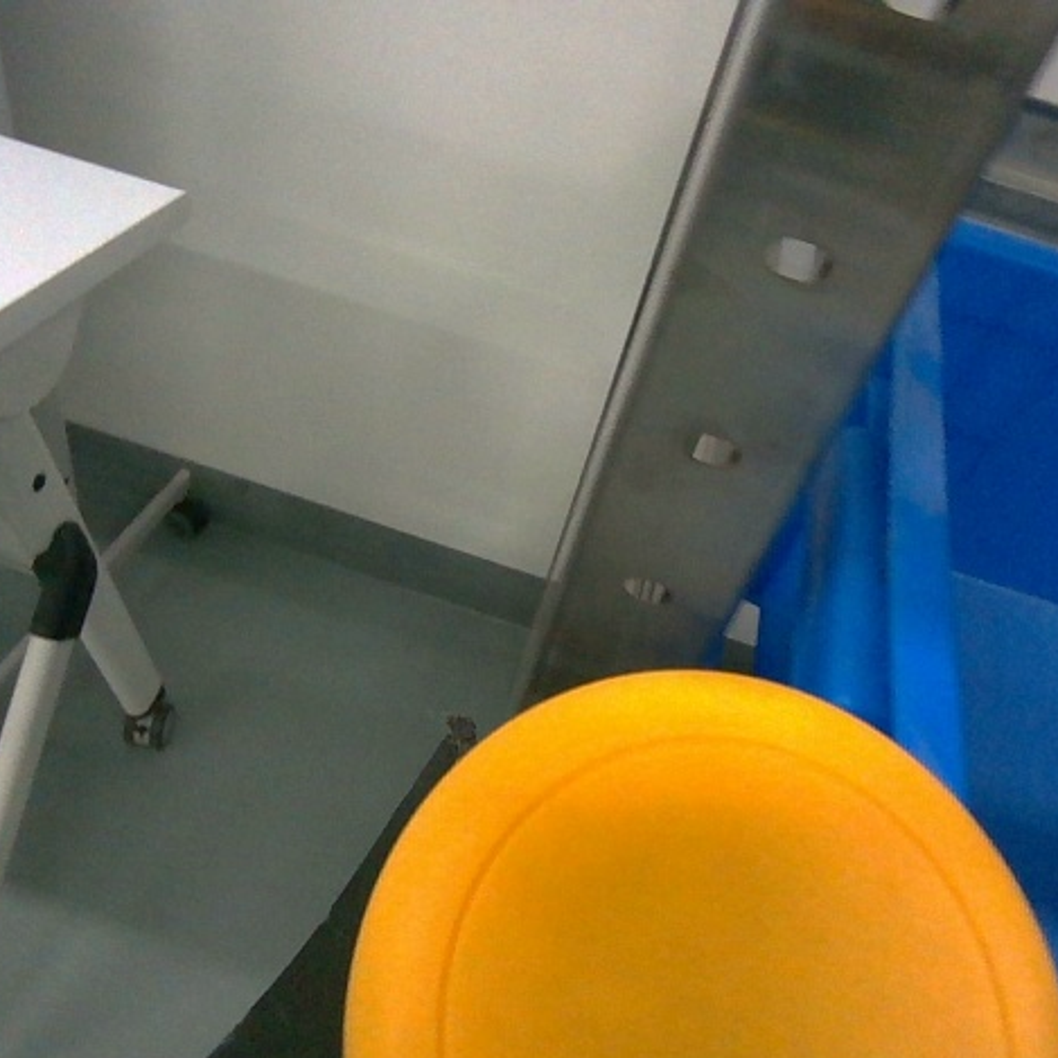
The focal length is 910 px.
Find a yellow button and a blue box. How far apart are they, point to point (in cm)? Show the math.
Yellow button: at (700, 883), depth ~ 7.2 cm
Blue box: at (1050, 499), depth ~ 39.1 cm
Offset in the image plane ~ 22.3 cm
Depth offset = 39.1 - 7.2 = 31.9 cm
Total distance = sqrt(offset in the image plane**2 + depth offset**2) = sqrt(22.3**2 + 31.9**2) = 38.9 cm
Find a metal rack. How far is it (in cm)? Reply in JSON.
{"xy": [756, 339], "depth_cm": 19.2}
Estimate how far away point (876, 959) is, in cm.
6.6
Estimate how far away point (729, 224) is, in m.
0.177
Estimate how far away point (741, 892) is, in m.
0.072
